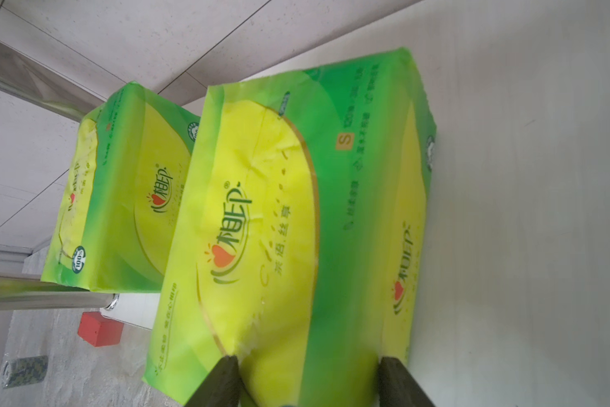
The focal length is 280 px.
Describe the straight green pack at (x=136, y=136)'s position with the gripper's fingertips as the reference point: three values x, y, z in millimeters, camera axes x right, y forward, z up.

(-120, 99, 99)

